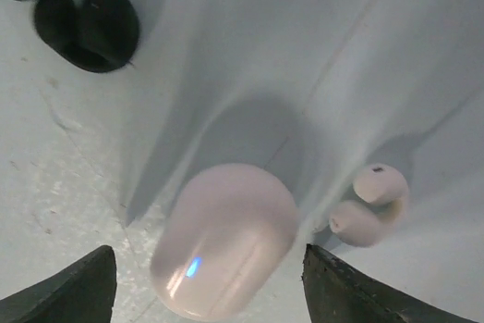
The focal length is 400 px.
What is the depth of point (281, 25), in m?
0.103
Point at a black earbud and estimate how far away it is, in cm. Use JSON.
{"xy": [88, 31], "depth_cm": 9.8}
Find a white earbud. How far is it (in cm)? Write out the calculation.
Pixel: (360, 228)
Opposite edges: (347, 242), (396, 170)
Span in pixels = sqrt((396 - 347)**2 + (242 - 170)**2) = 87 px
Actual span ~ 2.7 cm
Depth = focal length * actual span / span in pixels = 400 * 2.7 / 87 = 12.4 cm
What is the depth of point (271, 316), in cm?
17.8
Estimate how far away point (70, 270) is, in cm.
11.4
